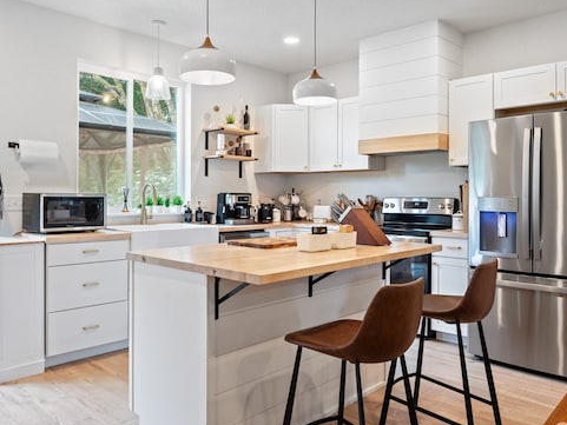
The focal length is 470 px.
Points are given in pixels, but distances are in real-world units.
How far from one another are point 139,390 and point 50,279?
135 cm

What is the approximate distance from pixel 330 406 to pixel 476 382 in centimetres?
113

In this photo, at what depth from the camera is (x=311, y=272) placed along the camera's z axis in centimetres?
186

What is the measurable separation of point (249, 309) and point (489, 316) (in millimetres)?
2155

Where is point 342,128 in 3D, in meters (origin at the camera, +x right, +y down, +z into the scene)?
(0.62, -0.89, 4.99)

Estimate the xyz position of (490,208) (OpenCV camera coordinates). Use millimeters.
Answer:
(1493, -28, 3436)

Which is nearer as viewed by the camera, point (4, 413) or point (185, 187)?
point (4, 413)

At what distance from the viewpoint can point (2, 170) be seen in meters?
3.50

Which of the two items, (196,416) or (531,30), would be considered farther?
(531,30)

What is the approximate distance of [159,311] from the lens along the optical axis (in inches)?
85.3

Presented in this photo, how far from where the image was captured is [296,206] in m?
5.69

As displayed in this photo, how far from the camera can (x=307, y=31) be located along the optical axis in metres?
4.28

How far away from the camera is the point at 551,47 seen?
394 centimetres

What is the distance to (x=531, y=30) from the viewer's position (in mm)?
4042

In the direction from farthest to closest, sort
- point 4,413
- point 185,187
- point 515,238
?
point 185,187 → point 515,238 → point 4,413

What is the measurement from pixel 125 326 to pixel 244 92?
9.67 feet

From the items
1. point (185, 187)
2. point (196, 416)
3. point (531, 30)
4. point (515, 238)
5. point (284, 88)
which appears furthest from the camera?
point (284, 88)

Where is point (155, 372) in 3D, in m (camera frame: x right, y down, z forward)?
(-0.61, 0.76, 2.21)

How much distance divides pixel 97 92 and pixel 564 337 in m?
4.18

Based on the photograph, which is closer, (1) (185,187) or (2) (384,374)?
(2) (384,374)

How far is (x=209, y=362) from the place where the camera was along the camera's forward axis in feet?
6.42

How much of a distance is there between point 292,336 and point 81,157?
2.99m

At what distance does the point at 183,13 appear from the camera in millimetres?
3816
